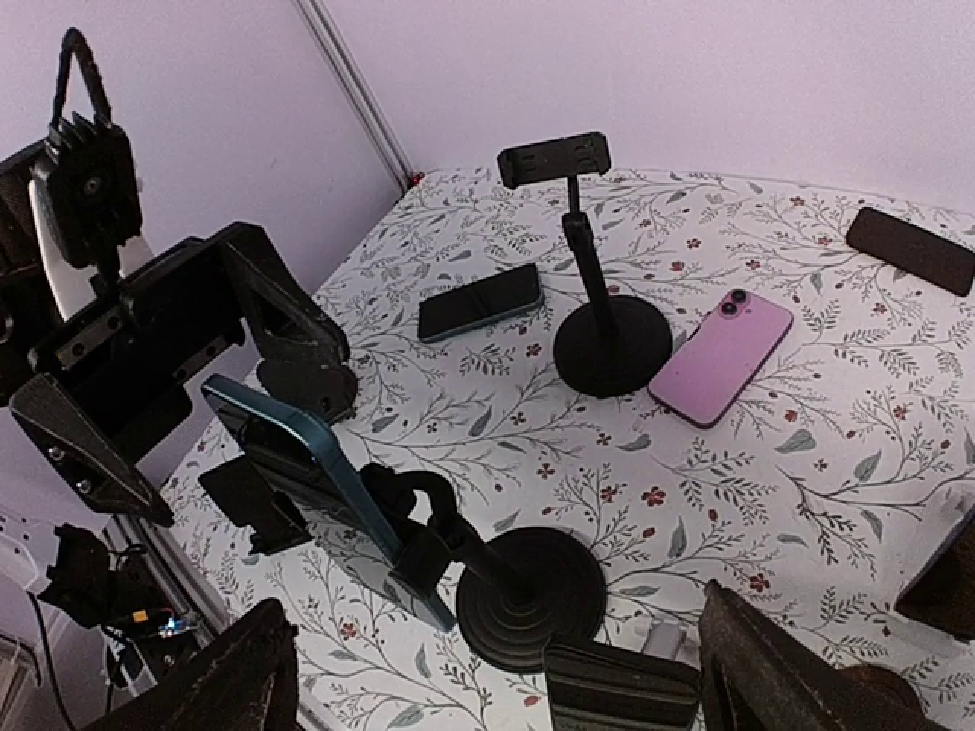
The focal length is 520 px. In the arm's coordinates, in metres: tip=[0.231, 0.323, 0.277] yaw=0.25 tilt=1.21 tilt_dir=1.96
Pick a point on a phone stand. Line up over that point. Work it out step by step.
Phone stand: at (526, 597)
Going straight down, the gripper lands at: (610, 685)
Error right in the image ≈ -0.071 m
Error up in the image ≈ 0.083 m
Image right, in the arm's axes = (cos(yaw), sin(yaw)) = (cos(0.25), sin(0.25)) = (0.969, 0.247)
Image up, in the arm's axes = (-sin(yaw), cos(yaw)) = (-0.247, 0.969)
Move = error right × image right + error up × image up = -0.071 × (0.969, 0.247) + 0.083 × (-0.247, 0.969) = (-0.089, 0.063) m
New position = tip + move = (0.231, 0.323) + (-0.089, 0.063) = (0.142, 0.386) m
Distance to move = √((-0.089)² + 0.063²) = 0.109 m
Lined up already (within 0.02 m)? 0.109 ≥ 0.02, so no
